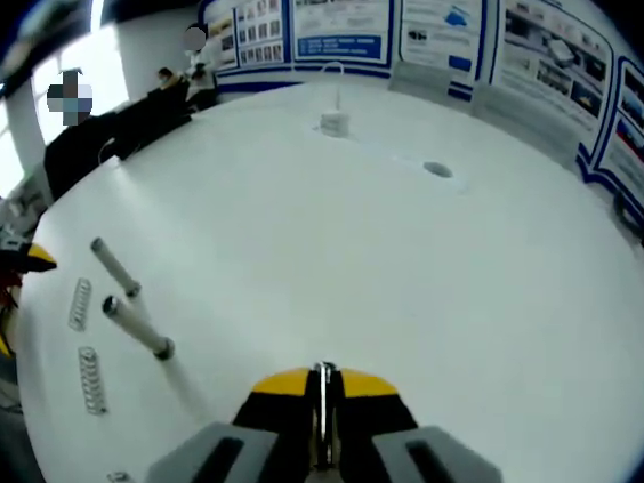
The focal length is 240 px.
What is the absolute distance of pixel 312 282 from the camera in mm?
161

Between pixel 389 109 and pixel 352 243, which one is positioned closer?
pixel 352 243

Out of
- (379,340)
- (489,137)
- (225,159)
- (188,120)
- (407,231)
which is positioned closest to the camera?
(379,340)

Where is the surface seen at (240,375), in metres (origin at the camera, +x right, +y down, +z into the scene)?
(-0.047, 0.074, 0.115)

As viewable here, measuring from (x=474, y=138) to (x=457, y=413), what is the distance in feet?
1.75

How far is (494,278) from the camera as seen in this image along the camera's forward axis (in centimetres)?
15.9

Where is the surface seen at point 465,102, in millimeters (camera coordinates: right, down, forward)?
(1104, -1116, 1400)

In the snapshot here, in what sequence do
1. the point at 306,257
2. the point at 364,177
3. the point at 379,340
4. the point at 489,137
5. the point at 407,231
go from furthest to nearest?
the point at 489,137 > the point at 364,177 > the point at 407,231 > the point at 306,257 > the point at 379,340

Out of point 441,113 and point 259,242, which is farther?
point 441,113

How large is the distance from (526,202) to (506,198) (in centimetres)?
4.7

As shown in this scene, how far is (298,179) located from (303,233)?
3.43 inches

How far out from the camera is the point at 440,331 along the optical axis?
5.17 inches

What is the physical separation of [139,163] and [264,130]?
0.26 m

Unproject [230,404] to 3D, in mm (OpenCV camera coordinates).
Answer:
(-51, 88, 101)

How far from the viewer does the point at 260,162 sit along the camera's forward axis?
292 millimetres

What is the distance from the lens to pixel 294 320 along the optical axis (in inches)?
5.54

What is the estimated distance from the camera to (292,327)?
5.40 inches

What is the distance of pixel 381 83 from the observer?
180.4 centimetres

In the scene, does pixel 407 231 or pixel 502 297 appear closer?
pixel 502 297

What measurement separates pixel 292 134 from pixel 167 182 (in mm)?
209

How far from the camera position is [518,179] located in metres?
0.30

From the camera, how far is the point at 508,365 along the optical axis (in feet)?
0.35

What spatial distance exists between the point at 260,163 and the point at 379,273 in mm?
209
